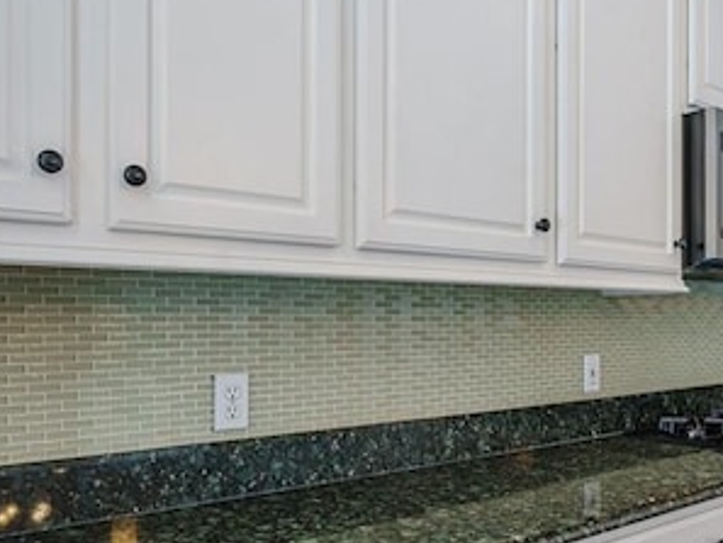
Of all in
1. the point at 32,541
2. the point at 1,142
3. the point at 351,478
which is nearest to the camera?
the point at 1,142

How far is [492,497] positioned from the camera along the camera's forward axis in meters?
1.46

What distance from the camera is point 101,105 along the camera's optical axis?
46.5 inches

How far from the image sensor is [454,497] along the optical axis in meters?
1.48

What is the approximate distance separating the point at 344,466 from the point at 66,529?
0.53m

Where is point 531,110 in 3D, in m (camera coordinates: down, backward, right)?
(-0.34, -1.59, 0.36)

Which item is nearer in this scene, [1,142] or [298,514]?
[1,142]

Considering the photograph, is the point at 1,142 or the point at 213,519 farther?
the point at 213,519

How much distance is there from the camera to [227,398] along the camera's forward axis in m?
1.56

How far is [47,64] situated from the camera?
1148 mm

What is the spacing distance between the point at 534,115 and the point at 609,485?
80cm

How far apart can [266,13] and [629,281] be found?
39.3 inches

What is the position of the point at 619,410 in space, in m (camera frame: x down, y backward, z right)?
(0.41, -2.15, 0.76)

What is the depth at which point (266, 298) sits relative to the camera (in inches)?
64.0

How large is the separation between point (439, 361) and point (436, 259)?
0.44m

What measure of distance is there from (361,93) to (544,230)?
1.59 ft

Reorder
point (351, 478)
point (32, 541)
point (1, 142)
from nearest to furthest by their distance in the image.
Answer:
point (1, 142) < point (32, 541) < point (351, 478)

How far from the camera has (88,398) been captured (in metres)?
1.45

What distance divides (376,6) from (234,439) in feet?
2.81

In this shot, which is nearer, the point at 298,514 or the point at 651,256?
the point at 298,514

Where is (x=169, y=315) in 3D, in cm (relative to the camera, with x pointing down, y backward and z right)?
(9, -153, -34)

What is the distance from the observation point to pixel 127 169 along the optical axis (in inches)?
46.7

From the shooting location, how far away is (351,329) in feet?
5.62
